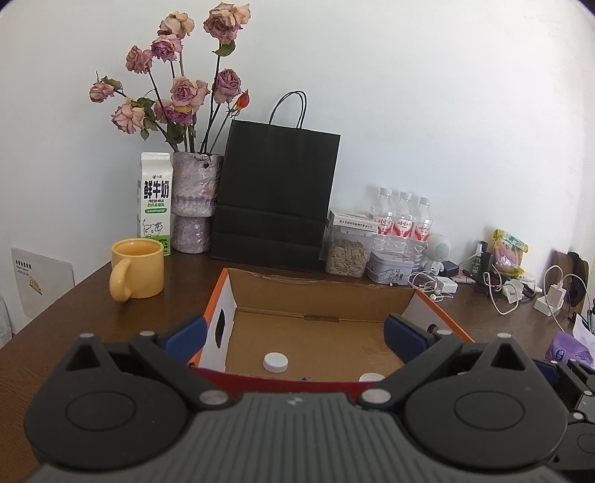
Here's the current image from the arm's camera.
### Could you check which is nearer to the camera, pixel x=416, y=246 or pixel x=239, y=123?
pixel x=239, y=123

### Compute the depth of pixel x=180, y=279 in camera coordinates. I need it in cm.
49.3

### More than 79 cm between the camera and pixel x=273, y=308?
no

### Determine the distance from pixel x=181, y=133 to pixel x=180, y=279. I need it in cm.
32.0

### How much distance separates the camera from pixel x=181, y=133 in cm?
54.1

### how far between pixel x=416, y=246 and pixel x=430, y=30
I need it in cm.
67.4

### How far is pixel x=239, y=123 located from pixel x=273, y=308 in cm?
40.4

